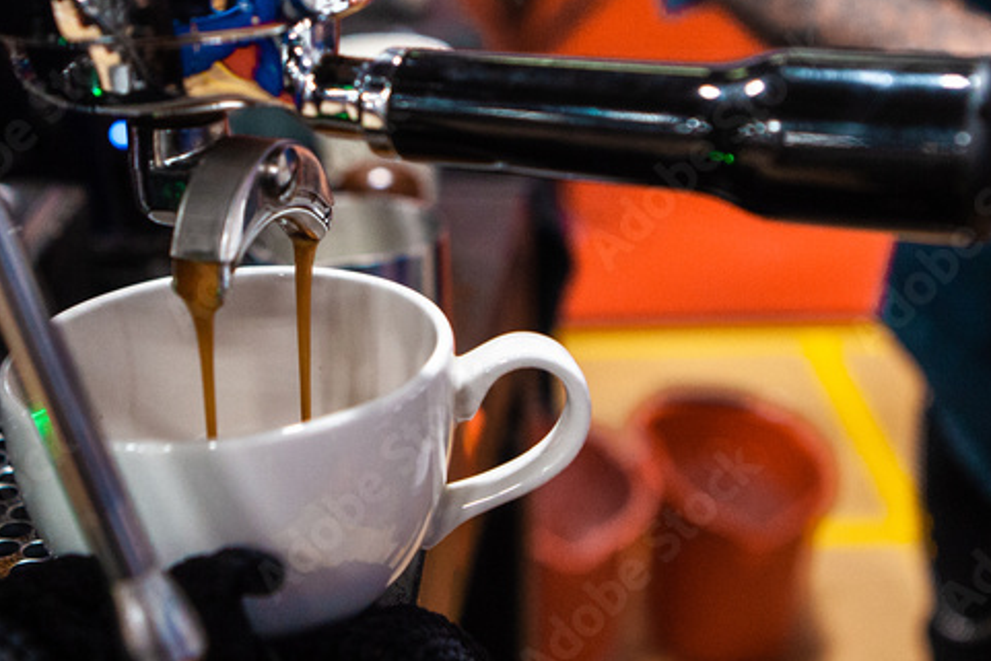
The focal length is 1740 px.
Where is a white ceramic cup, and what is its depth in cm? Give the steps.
Location: (279, 458)
Edges: (3, 416), (584, 441)
Size in the image = √((584 - 3)² + (441 - 416)²) = 582 px
Physical size ≈ 12.0 cm
Distance = focal length × physical size / size in the image = 1740 × 12.0 / 582 = 35.9 cm
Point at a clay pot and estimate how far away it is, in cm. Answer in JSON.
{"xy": [732, 528], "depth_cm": 111.9}
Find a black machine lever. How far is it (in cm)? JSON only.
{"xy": [724, 130], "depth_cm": 30.4}
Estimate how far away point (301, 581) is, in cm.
34.4
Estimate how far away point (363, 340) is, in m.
0.40
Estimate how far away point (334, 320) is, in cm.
40.3
